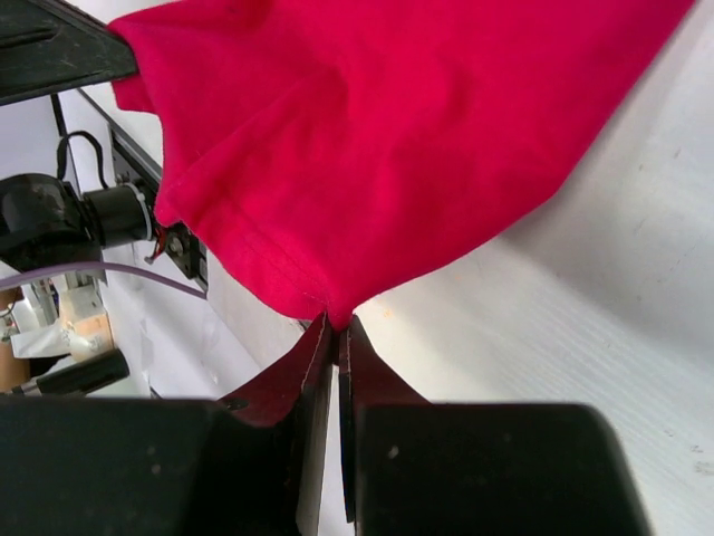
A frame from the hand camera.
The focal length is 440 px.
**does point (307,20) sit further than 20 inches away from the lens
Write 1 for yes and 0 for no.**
0

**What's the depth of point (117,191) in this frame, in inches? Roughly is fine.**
18 inches

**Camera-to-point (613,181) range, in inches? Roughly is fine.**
6 inches

